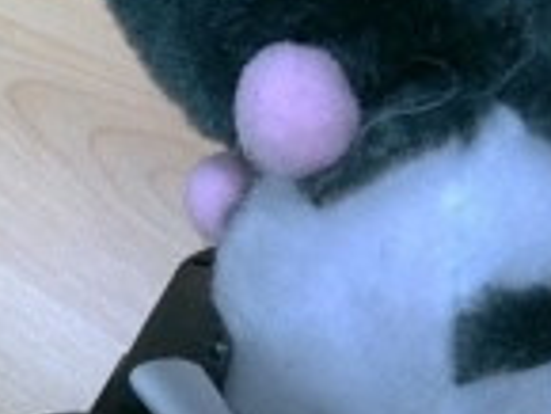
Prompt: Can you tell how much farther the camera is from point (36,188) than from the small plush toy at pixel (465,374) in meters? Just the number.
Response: 0.190

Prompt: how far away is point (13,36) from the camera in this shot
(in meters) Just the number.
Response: 0.259

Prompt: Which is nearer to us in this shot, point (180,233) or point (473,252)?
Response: point (473,252)

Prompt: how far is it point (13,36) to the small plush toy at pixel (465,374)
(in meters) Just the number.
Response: 0.225

